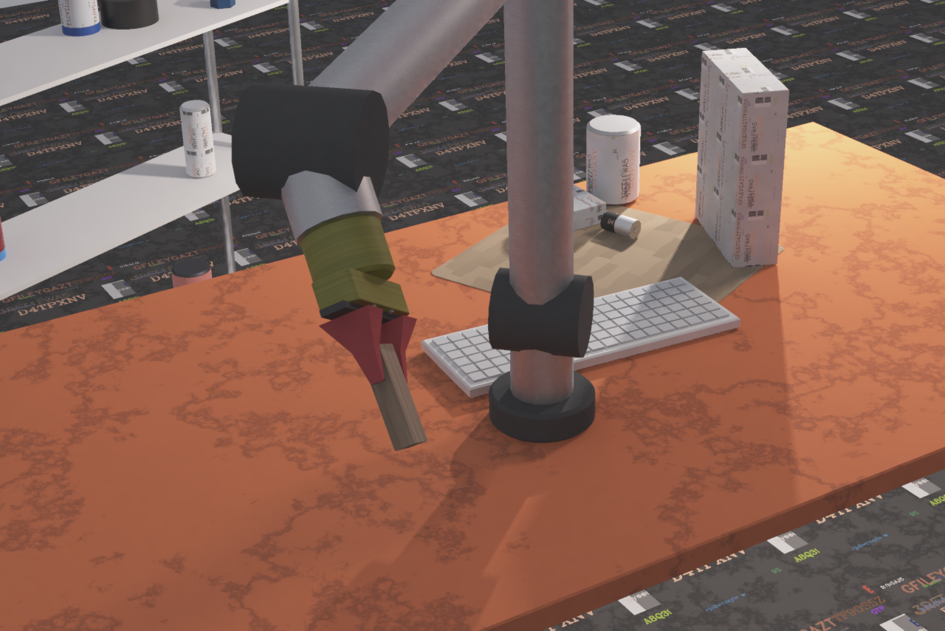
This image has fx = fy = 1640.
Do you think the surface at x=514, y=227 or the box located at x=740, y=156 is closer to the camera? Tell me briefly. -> The surface at x=514, y=227.
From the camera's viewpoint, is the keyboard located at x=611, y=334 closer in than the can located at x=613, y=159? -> yep
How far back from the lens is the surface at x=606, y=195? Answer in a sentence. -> The camera is 2.28 metres from the surface at x=606, y=195.
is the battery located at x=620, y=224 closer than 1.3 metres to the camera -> nope
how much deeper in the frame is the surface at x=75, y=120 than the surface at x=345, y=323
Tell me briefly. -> By about 3.89 metres.
